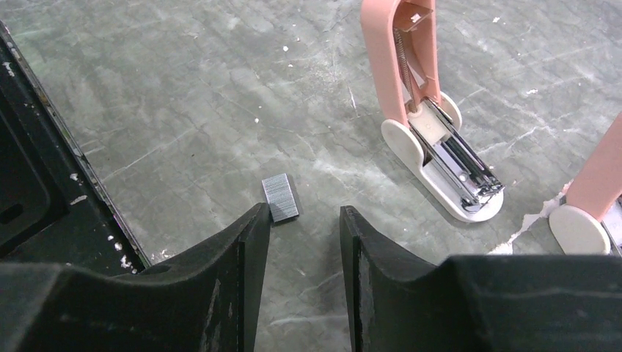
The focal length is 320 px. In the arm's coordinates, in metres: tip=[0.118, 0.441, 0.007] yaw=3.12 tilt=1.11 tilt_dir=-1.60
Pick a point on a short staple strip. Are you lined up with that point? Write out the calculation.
Short staple strip: pixel (281, 199)
Where the gripper would land if lowered vertically: (304, 215)
Offset right in the picture ≈ -0.012 m
Offset up in the picture ≈ 0.008 m
Picture right, in the arm's axes = (cos(yaw), sin(yaw)) = (cos(3.12), sin(3.12)) = (-1.000, 0.022)
Picture up, in the arm's axes = (-sin(yaw), cos(yaw)) = (-0.022, -1.000)
Move = offset right × picture right + offset up × picture up = -0.012 × (-1.000, 0.022) + 0.008 × (-0.022, -1.000) = (0.012, -0.008) m
Target = tip + move = (0.118, 0.441) + (0.012, -0.008) = (0.130, 0.433) m
Length of the move = √(0.012² + (-0.008)²) = 0.014 m
Lined up (within 0.02 m)? 0.014 < 0.02, so yes
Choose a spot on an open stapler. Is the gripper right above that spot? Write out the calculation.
Open stapler: pixel (440, 157)
Where the gripper would land if lowered vertically: (304, 215)
Offset right in the picture ≈ 0.060 m
Offset up in the picture ≈ 0.024 m
Picture right, in the arm's axes = (cos(yaw), sin(yaw)) = (cos(3.12), sin(3.12)) = (-1.000, 0.022)
Picture up, in the arm's axes = (-sin(yaw), cos(yaw)) = (-0.022, -1.000)
Move = offset right × picture right + offset up × picture up = 0.060 × (-1.000, 0.022) + 0.024 × (-0.022, -1.000) = (-0.061, -0.023) m
Target = tip + move = (0.118, 0.441) + (-0.061, -0.023) = (0.057, 0.418) m
Length of the move = √((-0.061)² + (-0.023)²) = 0.065 m
Lined up (within 0.02 m)? 0.065 ≥ 0.02, so no
